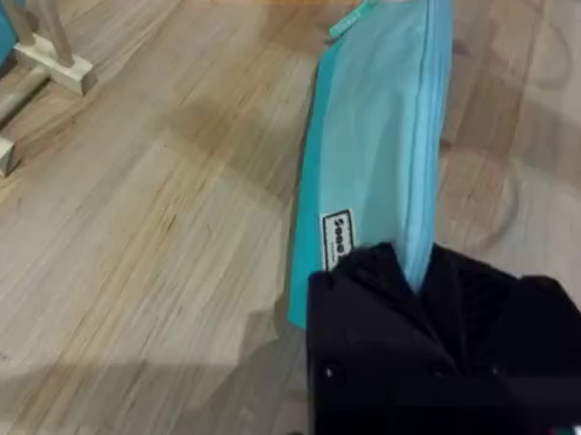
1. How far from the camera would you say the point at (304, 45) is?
33.5 centimeters
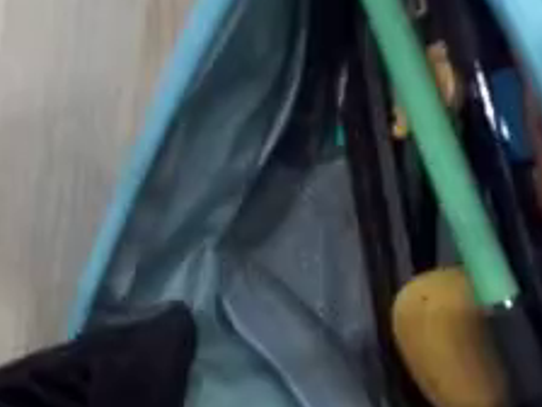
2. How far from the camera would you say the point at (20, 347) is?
28.1 centimeters
